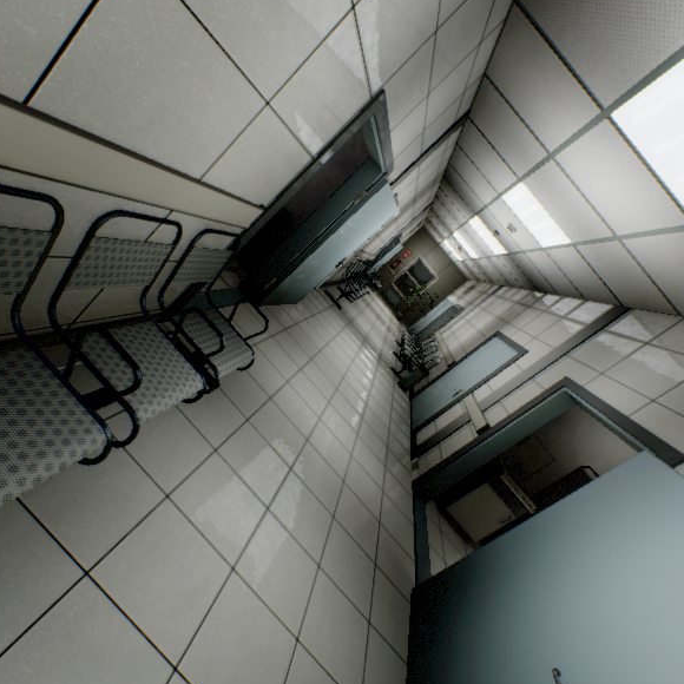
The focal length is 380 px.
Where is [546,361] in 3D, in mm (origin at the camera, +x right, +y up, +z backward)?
(2608, -249, -4797)

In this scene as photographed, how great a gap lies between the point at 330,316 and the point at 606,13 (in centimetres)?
552

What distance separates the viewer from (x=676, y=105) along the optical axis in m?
2.07

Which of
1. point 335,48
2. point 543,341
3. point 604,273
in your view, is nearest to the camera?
point 335,48

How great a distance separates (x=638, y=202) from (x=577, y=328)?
7.90 feet

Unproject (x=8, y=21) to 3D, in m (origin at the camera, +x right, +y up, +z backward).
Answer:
(-0.68, 0.66, -0.78)

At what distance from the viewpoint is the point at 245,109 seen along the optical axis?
1.54 m

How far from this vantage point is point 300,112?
185cm

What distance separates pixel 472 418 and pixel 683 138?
351 centimetres

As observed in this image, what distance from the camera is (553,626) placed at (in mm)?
1953

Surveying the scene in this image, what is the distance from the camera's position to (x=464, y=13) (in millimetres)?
2218

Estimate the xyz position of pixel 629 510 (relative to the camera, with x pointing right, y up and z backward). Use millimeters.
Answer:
(1704, -998, -2230)

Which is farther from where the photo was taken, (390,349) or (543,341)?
(390,349)

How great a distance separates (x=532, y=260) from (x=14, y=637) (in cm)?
705

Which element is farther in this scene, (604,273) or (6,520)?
(604,273)

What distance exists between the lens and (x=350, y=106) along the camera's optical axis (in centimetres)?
218

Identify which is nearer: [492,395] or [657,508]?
[657,508]

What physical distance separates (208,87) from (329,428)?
3161mm

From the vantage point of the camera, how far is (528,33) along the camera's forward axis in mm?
2643

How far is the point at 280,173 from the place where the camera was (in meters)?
2.25

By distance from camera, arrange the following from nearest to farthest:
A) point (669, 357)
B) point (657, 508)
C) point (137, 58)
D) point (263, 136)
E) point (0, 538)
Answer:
point (137, 58) → point (0, 538) → point (263, 136) → point (657, 508) → point (669, 357)

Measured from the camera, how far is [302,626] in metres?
2.03

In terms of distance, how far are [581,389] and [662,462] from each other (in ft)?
4.87
